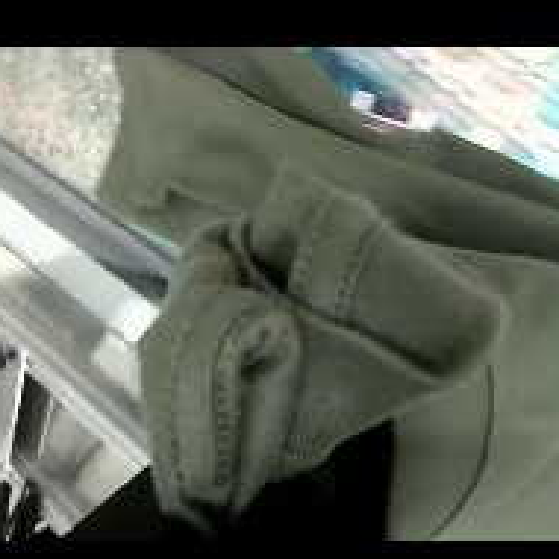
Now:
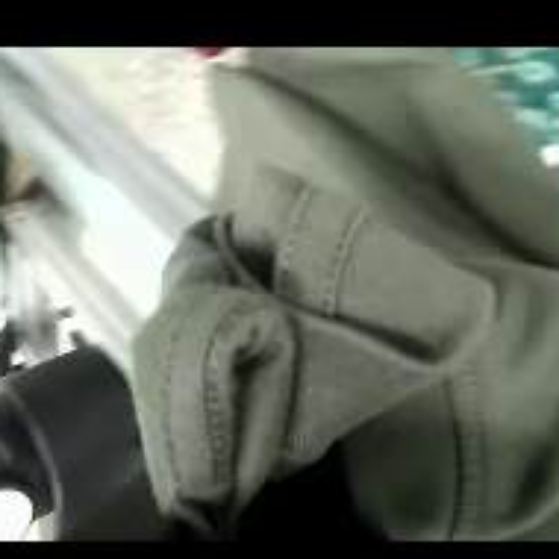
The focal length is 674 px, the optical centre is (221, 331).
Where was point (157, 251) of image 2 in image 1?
[3, 213]
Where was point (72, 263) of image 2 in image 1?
out of view
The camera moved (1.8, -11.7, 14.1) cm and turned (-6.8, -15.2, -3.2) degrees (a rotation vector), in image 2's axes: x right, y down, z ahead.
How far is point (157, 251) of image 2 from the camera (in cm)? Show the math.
In image 1: (3, 213)
Lens distortion: small
Corrected for the turn = (3, 213) rotated by (6.8, 15.2, 3.2) degrees = (195, 129)
Shift in y = 129 - 251 = -122 px
Pixels from centre = 129 - 331 = -202 px
Depth = (focal length * move down - pixels from centre * move ahead) / shift = (674 * (-11.7) - (-202) * 14.1) / (-122) = (-7885.8 - (-2848.2)) / (-122) = -5037.6 / (-122) = 41.3 cm
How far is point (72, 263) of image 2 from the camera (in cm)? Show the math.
In image 1: out of view, so can't triangulate
Depth by eye: about 48.5 cm
